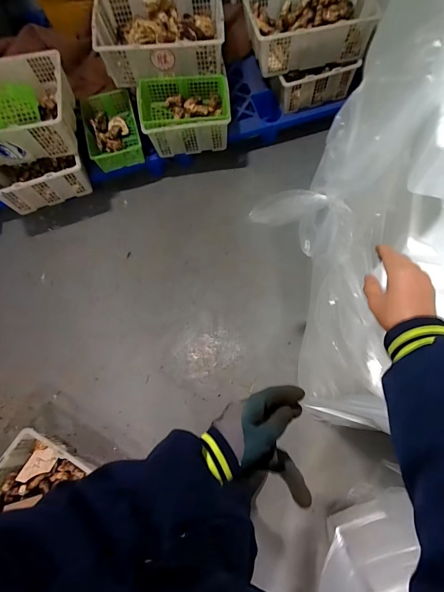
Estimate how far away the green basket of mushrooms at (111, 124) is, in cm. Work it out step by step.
Edge pixels: (102, 93), (120, 169)
Physical size ~ 34.7 cm
Apparent size = sqrt((120 - 102)**2 + (169 - 93)**2) = 78 px
Focal length ~ 320 px
Depth = focal length * physical size / apparent size = 320 * 34.7 / 78 = 142.4 cm
